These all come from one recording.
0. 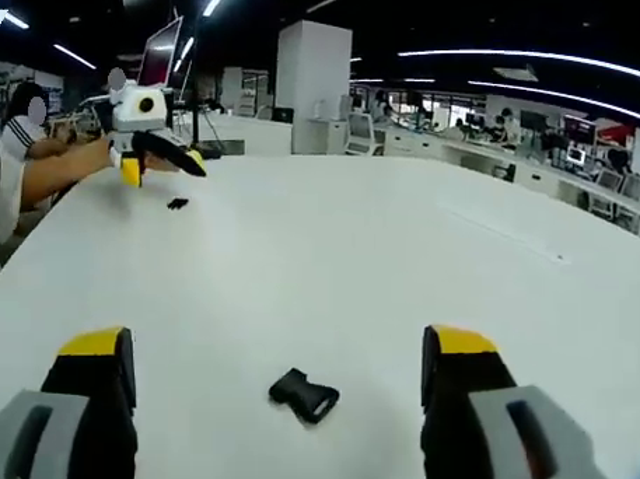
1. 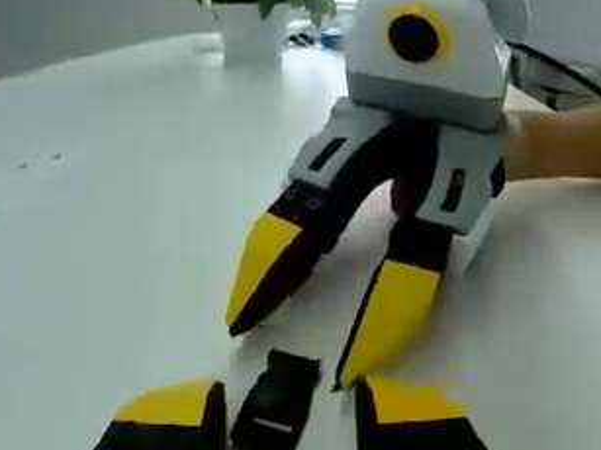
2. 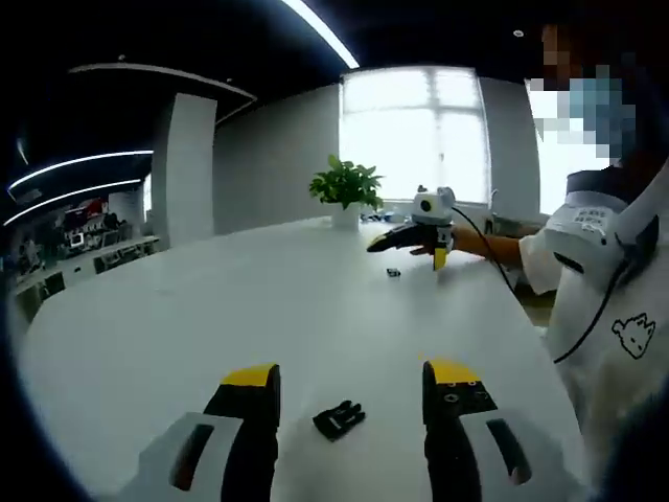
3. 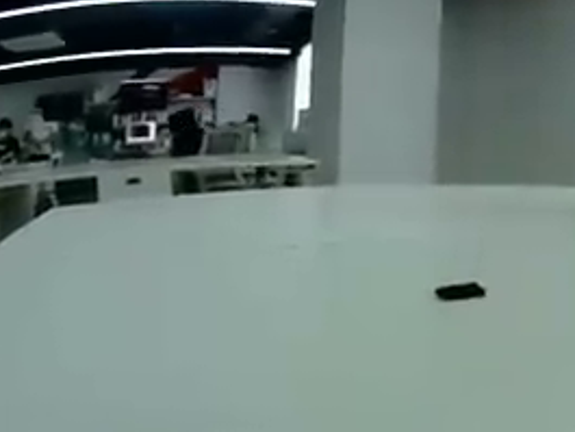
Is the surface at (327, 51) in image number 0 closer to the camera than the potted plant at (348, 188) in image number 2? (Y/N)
N
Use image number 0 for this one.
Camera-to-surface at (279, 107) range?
5.00 m
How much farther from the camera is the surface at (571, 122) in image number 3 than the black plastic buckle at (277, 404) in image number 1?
2.46 m
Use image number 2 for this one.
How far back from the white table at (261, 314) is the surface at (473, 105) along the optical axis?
1.49 m
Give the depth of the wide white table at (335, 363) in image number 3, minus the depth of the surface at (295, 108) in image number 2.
-2.21 m
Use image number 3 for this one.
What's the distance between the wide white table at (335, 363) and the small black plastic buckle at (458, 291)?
0.16 m
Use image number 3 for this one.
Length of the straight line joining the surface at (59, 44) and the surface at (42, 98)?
0.66 m
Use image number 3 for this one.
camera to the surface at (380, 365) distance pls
0.26 m
